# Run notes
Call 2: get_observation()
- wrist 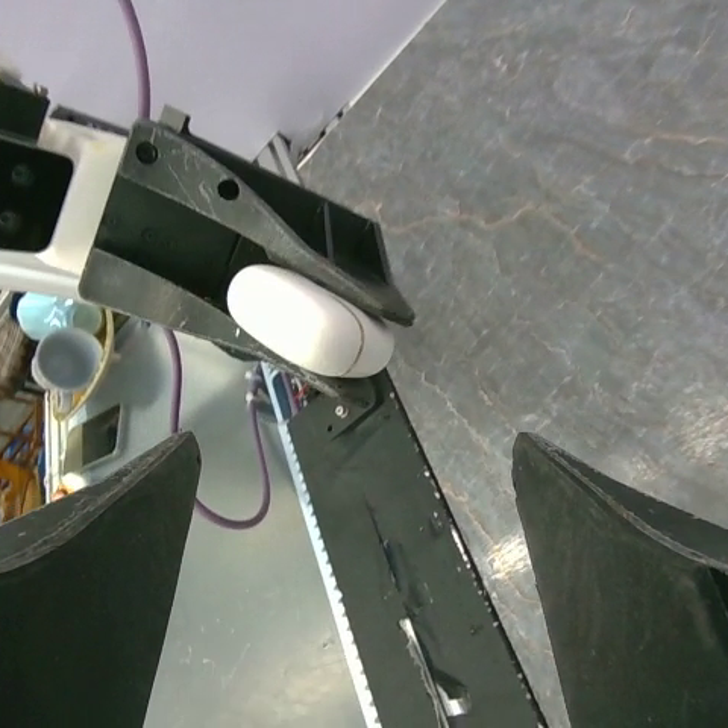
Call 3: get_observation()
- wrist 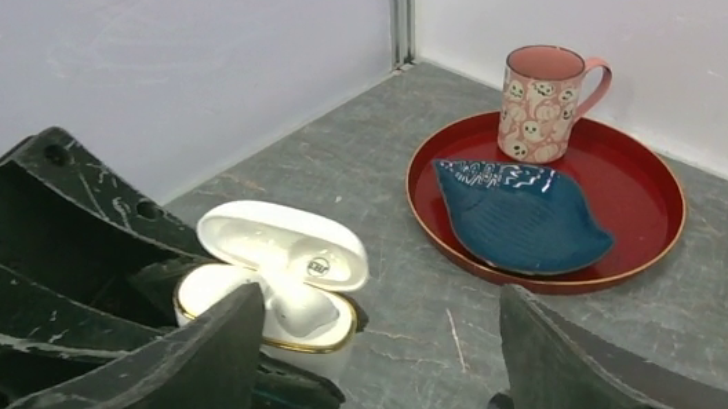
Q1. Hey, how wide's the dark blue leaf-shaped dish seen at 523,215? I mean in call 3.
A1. approximately 0.150 m

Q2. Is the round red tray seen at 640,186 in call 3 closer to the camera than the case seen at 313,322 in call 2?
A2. no

